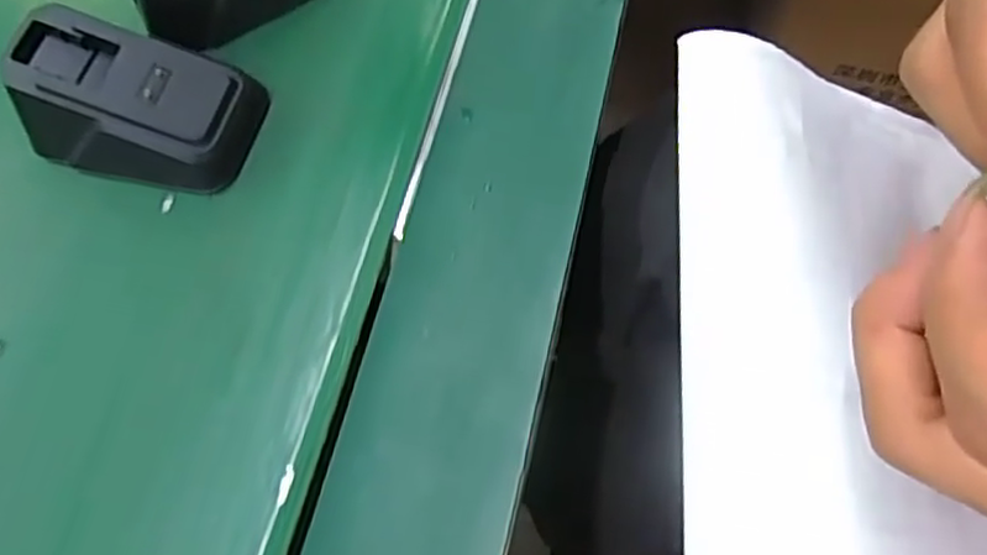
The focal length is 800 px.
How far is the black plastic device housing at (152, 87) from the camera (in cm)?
24.9
